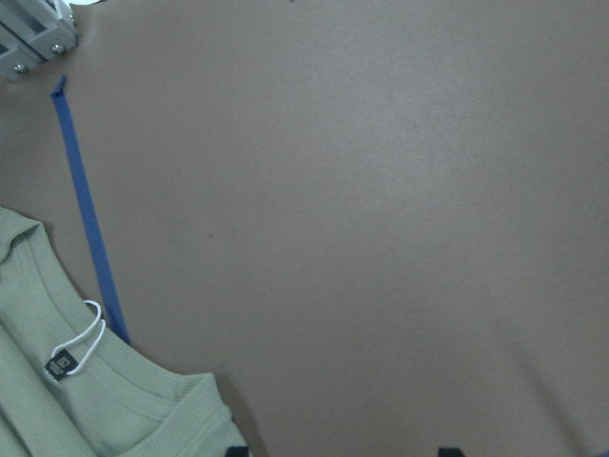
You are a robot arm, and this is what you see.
**Question:** Compute the depth of the black neck tag seen at <62, 362> in camera coordinates. Report lengths in inches. Number only.
**Answer:** 10.5

**Question:** Compute the depth of the surface at <74, 263> in camera coordinates. Report lengths in inches. Number only.
**Answer:** 11.3

**Question:** Compute the depth of the surface at <484, 140> in camera coordinates. Report lengths in inches. Number only.
**Answer:** 10.0

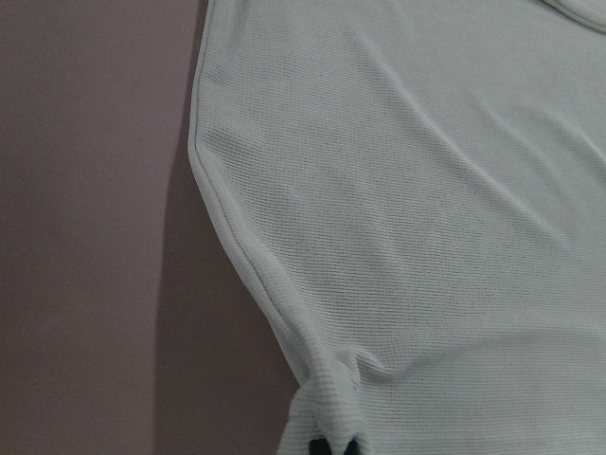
**Question:** Compute the depth of the hem bunched seen at <322, 398> in camera coordinates. Report lengths in inches. Number only.
**Answer:** 5.9

**Question:** Compute the depth of the surface at <133, 46> in camera coordinates. Report lengths in inches. Number only.
**Answer:** 9.7

**Question:** Compute the depth of the surface at <392, 364> in camera coordinates. Report lengths in inches. Number only.
**Answer:** 9.8

